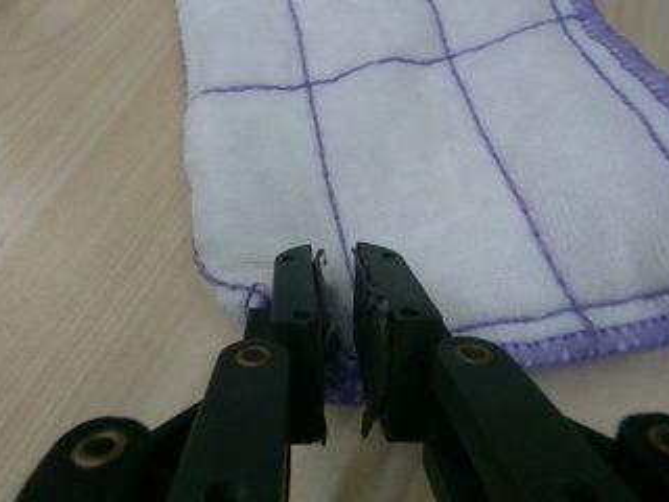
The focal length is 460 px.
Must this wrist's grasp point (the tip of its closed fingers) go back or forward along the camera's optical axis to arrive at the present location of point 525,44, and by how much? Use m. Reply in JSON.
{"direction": "forward", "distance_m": 0.019}

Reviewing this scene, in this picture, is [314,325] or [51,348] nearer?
[314,325]

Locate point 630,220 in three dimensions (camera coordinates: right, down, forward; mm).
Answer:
(61, -6, 99)

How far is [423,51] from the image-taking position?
14.1 cm

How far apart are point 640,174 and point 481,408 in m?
0.075

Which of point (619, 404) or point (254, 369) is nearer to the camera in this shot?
point (254, 369)

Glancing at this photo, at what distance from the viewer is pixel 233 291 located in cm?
10.6

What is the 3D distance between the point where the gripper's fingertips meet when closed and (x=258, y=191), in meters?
0.032

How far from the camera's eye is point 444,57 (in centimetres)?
13.7

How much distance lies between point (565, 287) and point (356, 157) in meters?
0.058

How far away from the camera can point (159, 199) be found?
139 millimetres

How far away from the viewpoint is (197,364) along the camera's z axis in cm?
11.6

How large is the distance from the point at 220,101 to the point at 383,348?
4.10 inches

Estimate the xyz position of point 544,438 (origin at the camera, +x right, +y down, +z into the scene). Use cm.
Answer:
(2.4, 2.2, 5.4)

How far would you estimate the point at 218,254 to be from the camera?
0.112 metres

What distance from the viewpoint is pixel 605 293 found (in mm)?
94

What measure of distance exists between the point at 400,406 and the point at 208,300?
0.060m

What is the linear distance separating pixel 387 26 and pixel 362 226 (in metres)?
0.081

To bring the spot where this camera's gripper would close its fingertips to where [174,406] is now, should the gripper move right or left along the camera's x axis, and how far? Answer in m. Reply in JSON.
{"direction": "left", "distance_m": 0.041}

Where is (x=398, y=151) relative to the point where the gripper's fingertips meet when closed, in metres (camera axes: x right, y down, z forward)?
(0.016, -0.033, 0.005)

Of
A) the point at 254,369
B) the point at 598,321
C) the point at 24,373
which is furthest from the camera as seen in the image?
the point at 24,373

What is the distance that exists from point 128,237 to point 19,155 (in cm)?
6.2

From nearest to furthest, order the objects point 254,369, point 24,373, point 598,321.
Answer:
point 254,369 < point 598,321 < point 24,373

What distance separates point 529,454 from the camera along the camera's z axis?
5.2 cm

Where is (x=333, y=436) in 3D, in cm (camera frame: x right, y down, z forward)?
(0.0, 4.3, 10.5)

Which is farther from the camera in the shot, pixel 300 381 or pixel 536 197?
pixel 536 197

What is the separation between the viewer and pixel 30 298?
131mm
